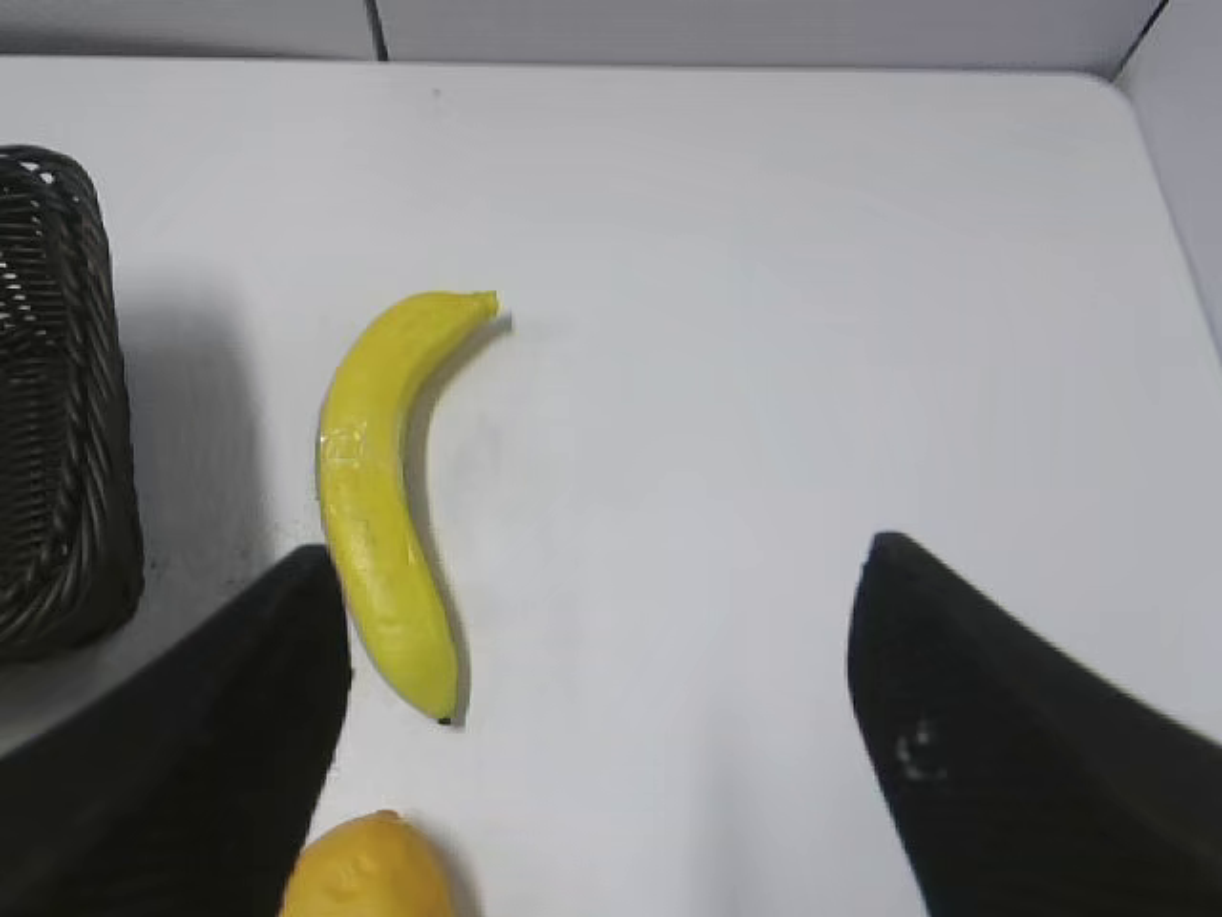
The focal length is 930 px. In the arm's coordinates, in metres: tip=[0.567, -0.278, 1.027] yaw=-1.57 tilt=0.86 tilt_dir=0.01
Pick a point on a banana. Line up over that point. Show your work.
Banana: pixel (396, 610)
Going straight down, the gripper lands at: (602, 770)
Error right in the image ~ -0.072 m
Error up in the image ~ 0.051 m
Image right, in the arm's axes = (cos(yaw), sin(yaw)) = (cos(-1.57), sin(-1.57)) = (0.001, -1.000)
Image up, in the arm's axes = (-sin(yaw), cos(yaw)) = (1.000, 0.001)
Move = error right * image right + error up * image up = -0.072 * (0.001, -1.000) + 0.051 * (1.000, 0.001) = (0.051, 0.072) m
New position = tip + move = (0.567, -0.278) + (0.051, 0.072) = (0.618, -0.206) m
Length of the move = sqrt(0.051**2 + 0.072**2) = 0.088 m
Lined up before moving (within 0.02 m)? 0.088 >= 0.02, so no
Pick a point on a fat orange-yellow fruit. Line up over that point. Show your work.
Fat orange-yellow fruit: pixel (371, 868)
Going straight down, the gripper lands at: (602, 770)
Error right in the image ~ -0.069 m
Error up in the image ~ -0.030 m
Image right, in the arm's axes = (cos(yaw), sin(yaw)) = (cos(-1.57), sin(-1.57)) = (0.001, -1.000)
Image up, in the arm's axes = (-sin(yaw), cos(yaw)) = (1.000, 0.001)
Move = error right * image right + error up * image up = -0.069 * (0.001, -1.000) + (-0.030) * (1.000, 0.001) = (-0.030, 0.069) m
New position = tip + move = (0.567, -0.278) + (-0.030, 0.069) = (0.537, -0.209) m
Length of the move = sqrt((-0.030)**2 + 0.069**2) = 0.075 m
Lined up before moving (within 0.02 m)? 0.075 >= 0.02, so no
